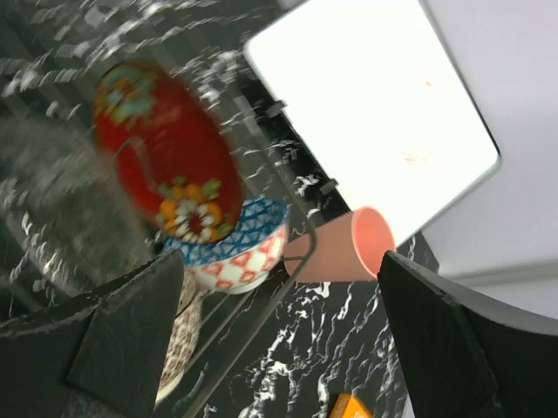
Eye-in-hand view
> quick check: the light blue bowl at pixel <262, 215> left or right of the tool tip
left
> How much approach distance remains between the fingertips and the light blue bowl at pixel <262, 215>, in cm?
13.3 centimetres
